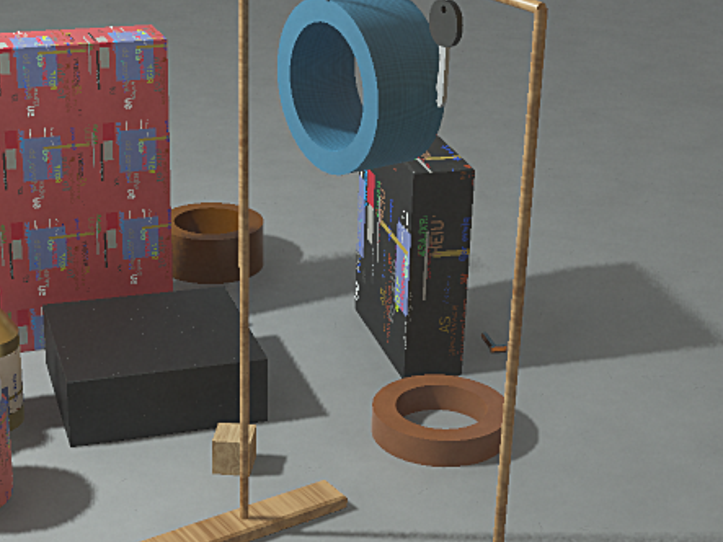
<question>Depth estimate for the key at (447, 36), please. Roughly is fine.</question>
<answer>728 millimeters</answer>
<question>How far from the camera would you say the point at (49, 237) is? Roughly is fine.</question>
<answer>1274 millimeters</answer>
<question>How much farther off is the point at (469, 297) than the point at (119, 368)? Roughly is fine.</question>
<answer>293 millimeters</answer>
